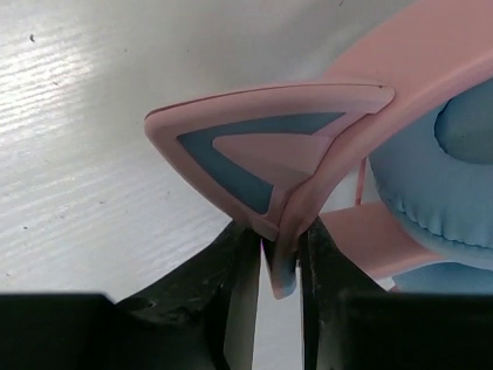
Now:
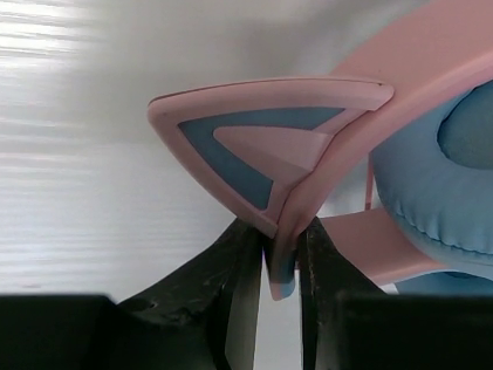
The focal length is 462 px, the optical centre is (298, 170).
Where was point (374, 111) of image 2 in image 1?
moved
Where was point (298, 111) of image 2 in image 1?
moved
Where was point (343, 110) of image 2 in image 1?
moved
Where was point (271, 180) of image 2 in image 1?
moved
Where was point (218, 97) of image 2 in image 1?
moved
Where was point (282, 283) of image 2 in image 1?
moved
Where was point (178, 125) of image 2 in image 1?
moved
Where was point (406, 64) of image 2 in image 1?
moved
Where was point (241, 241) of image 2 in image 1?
on the gripper
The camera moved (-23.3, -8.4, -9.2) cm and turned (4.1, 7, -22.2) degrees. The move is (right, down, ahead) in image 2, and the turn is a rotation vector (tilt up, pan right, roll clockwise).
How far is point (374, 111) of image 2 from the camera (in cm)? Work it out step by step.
In image 1: it moved, so can't triangulate
Estimated depth ≈ 10.4 cm
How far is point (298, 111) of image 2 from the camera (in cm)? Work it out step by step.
In image 1: it moved, so can't triangulate
Estimated depth ≈ 10.1 cm
